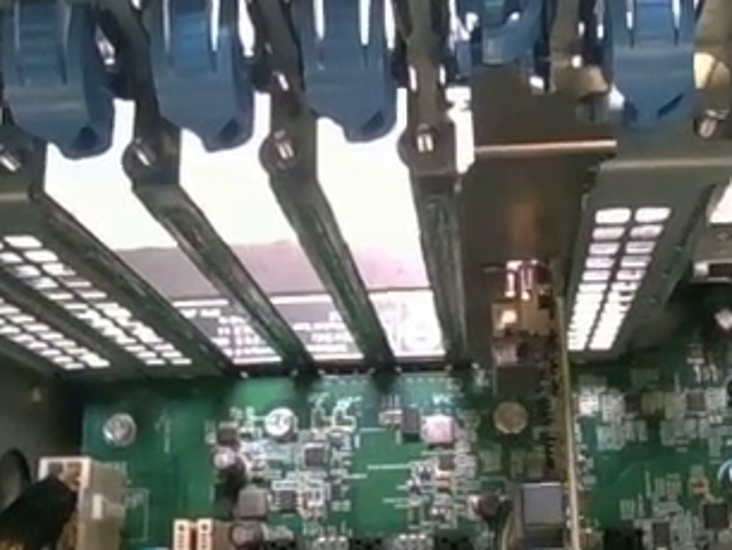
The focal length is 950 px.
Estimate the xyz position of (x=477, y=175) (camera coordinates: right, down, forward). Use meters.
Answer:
(0.016, -0.014, 0.138)

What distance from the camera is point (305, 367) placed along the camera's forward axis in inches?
9.49

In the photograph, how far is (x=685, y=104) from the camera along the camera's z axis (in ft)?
0.43

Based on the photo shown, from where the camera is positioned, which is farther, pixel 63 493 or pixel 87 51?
pixel 63 493

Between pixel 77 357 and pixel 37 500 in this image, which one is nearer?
pixel 37 500

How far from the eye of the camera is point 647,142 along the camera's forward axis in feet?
0.44

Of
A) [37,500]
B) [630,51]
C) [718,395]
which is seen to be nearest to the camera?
[630,51]

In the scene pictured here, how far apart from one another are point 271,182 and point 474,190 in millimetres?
30

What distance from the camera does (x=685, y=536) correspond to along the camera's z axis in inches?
8.52

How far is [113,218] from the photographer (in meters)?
0.16

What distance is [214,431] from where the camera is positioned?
24.2cm

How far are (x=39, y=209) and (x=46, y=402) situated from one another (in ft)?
0.35

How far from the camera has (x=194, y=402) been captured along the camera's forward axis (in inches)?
9.63

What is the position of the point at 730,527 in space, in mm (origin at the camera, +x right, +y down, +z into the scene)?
(89, 61, 216)

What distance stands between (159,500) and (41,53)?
0.441 feet

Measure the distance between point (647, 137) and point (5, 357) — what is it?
15.6cm

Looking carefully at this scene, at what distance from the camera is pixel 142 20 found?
0.14 m

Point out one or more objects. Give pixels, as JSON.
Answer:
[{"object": "graphics card", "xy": [556, 419]}]
